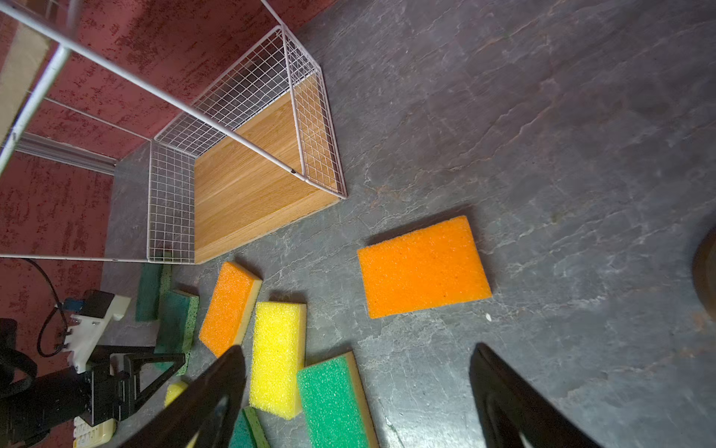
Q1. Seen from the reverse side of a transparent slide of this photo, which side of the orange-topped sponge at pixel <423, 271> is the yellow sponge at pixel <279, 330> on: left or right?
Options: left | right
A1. right

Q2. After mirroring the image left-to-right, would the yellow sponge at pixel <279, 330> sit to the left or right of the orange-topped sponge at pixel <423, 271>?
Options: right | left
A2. right

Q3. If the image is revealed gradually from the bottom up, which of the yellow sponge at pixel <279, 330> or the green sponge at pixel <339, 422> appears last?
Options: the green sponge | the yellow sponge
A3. the yellow sponge

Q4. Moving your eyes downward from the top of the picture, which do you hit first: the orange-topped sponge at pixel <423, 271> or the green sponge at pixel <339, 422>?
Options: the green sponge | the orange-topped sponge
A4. the orange-topped sponge

